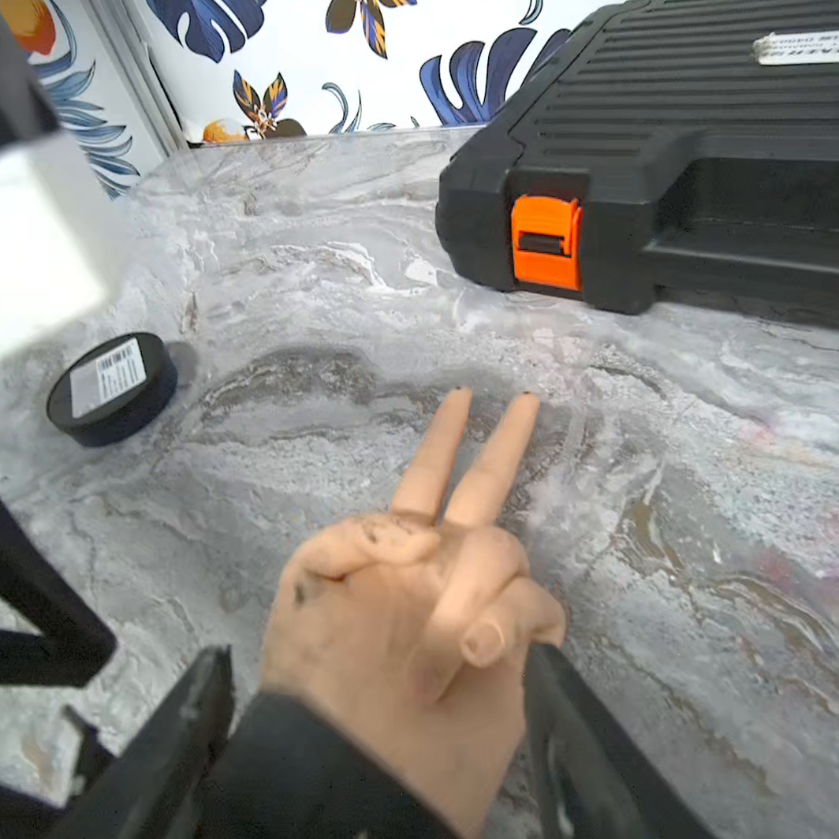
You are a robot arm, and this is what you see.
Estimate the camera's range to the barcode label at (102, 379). 13.8 in
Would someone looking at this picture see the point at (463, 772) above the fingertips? no
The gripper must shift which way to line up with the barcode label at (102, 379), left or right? left
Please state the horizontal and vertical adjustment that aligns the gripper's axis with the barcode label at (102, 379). left by 7.4 in, down by 2.8 in
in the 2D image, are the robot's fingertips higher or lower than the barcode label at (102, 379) lower
